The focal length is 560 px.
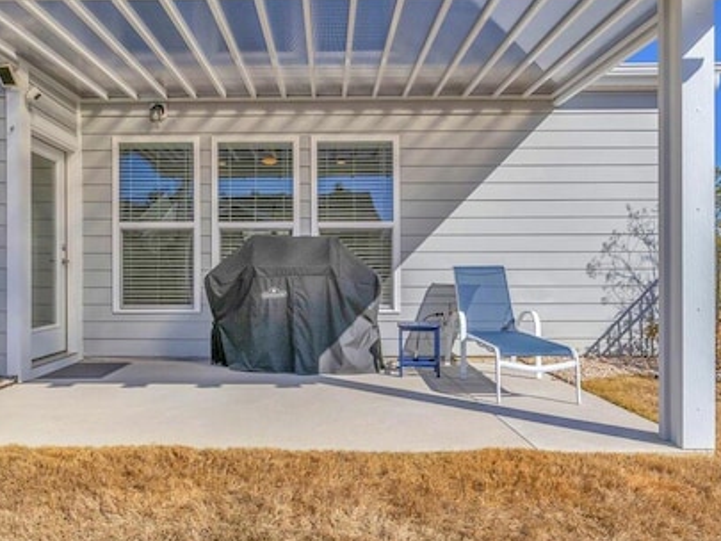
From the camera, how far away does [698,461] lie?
10.5 ft

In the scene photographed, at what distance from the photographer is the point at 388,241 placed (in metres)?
6.50

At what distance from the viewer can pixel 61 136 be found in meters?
5.78

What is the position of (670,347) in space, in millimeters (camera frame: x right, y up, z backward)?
(1844, -472, -3535)

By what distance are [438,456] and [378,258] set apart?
357 cm

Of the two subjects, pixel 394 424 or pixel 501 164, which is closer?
pixel 394 424

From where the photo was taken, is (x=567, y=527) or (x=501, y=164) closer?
(x=567, y=527)

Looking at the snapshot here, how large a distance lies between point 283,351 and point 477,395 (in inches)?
74.1

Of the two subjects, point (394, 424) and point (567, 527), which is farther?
point (394, 424)

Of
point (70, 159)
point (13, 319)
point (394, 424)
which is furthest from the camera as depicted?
point (70, 159)

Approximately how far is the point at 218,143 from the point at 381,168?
6.22 feet

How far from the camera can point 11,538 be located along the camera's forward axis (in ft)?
7.01

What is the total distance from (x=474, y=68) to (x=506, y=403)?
3200 millimetres

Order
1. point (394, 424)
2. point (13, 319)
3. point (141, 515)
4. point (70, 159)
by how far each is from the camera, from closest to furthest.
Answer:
point (141, 515) < point (394, 424) < point (13, 319) < point (70, 159)

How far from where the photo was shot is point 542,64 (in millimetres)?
5549

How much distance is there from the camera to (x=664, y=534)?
2396 mm

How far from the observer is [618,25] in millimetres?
4620

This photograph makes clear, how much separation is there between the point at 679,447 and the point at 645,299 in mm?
3585

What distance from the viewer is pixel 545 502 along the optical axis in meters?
2.63

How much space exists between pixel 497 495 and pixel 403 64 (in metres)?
4.05

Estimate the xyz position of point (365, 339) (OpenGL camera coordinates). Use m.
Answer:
(0.04, -0.68, -5.49)

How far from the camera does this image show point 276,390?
464cm

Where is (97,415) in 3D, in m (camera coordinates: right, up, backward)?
(-1.86, -1.03, -3.78)
